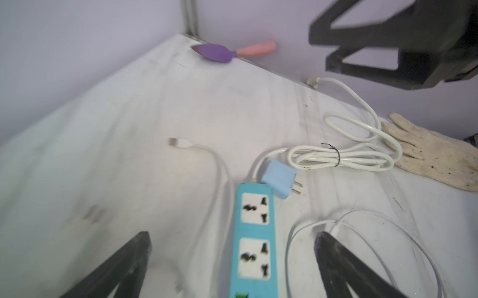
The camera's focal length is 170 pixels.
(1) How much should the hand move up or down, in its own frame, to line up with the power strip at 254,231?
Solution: down 0.095 meters
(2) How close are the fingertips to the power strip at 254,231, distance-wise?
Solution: 0.126 meters
